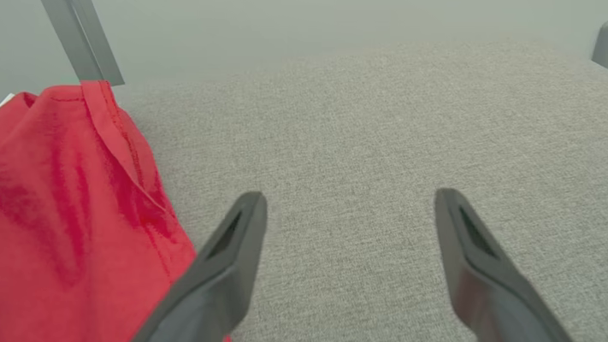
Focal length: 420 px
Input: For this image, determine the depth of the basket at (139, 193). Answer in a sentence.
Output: I can't tell, because I don't see any basket.
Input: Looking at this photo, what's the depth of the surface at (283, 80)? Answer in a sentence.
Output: The distance between the camera and the surface at (283, 80) comes out to 41.3 centimeters.
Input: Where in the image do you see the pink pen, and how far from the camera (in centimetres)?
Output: I can't find the pink pen in this picture.
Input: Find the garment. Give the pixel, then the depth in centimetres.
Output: (1, 230), 23.8 centimeters
